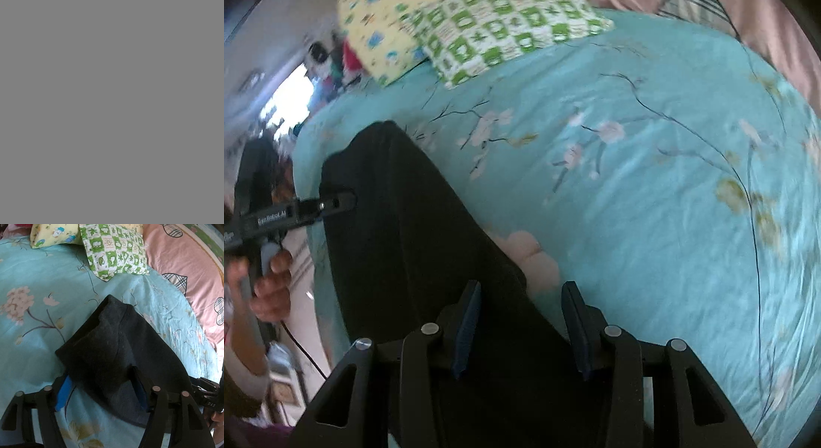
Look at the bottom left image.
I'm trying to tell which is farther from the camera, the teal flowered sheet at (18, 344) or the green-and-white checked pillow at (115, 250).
The green-and-white checked pillow

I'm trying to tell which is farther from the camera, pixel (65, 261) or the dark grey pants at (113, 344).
Pixel (65, 261)

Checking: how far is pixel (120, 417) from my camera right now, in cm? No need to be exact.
10 centimeters

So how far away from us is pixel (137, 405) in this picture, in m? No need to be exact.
0.11 meters

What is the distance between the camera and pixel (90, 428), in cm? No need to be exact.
8 centimeters

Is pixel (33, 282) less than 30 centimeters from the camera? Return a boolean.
True

